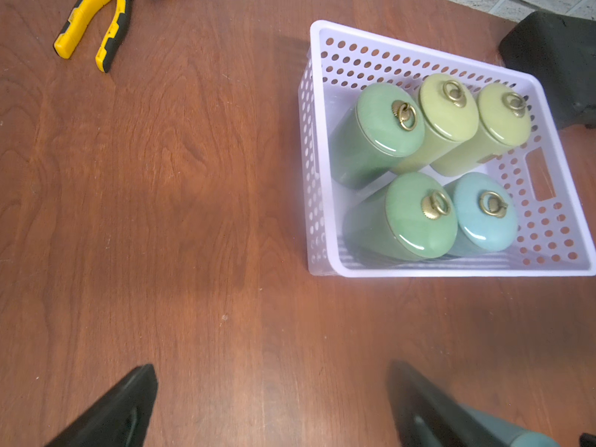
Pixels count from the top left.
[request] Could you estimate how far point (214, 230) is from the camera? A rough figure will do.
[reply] roughly 10 inches
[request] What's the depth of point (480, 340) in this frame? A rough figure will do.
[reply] roughly 13 inches
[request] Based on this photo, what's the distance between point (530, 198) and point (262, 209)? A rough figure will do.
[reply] roughly 16 inches
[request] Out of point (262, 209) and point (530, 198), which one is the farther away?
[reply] point (530, 198)
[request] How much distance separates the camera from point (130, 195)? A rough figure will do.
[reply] roughly 10 inches
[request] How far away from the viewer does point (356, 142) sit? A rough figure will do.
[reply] roughly 11 inches
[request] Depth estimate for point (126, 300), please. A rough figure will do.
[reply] roughly 9 inches
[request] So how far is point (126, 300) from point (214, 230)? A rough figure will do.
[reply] roughly 4 inches
